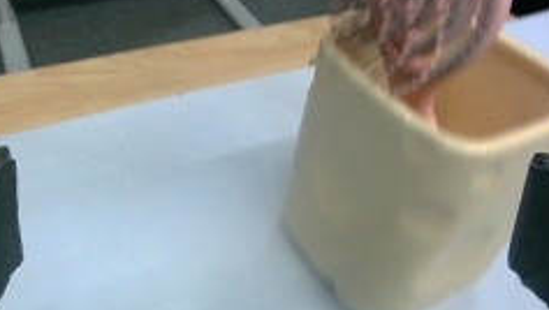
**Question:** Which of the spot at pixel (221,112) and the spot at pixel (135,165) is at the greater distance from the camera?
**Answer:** The spot at pixel (221,112)

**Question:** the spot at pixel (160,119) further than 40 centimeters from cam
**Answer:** No

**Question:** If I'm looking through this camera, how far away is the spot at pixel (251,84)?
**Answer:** About 36.6 centimeters

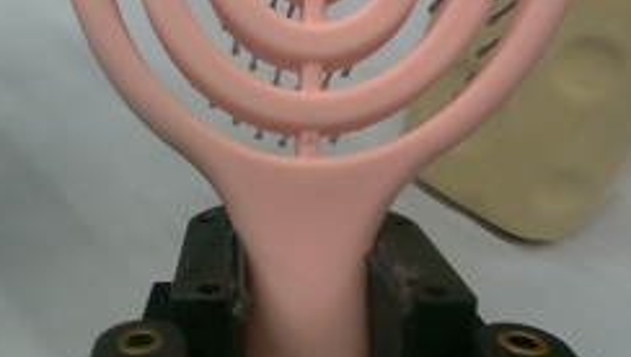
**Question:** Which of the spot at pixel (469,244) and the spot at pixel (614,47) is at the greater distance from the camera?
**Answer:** The spot at pixel (469,244)

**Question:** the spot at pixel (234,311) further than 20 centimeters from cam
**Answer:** No

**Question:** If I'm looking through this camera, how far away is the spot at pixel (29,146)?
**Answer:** About 26.2 centimeters

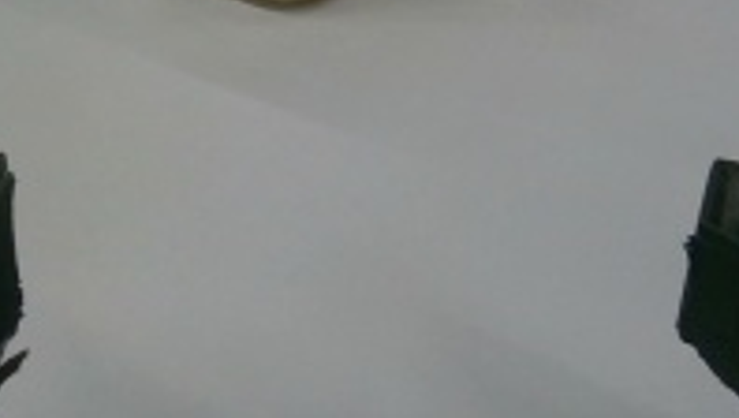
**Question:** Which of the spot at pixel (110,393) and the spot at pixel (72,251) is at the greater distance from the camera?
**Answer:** The spot at pixel (72,251)

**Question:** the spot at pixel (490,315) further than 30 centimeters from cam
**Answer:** No

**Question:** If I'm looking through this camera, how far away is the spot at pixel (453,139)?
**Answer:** About 23.6 centimeters

